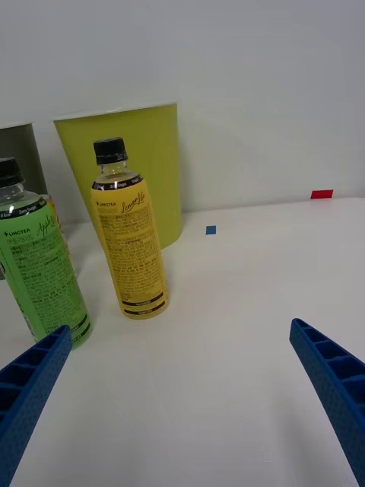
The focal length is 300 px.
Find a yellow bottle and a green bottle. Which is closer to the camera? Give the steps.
Yellow bottle: pixel (129, 243), depth ≈ 31.4 cm
Green bottle: pixel (41, 267), depth ≈ 28.1 cm
Depths: 28.1 < 31.4
Closer: green bottle
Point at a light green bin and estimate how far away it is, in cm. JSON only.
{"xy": [153, 160], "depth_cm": 44.7}
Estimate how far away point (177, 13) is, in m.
0.495
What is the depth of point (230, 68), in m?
0.532
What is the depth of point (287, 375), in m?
0.272
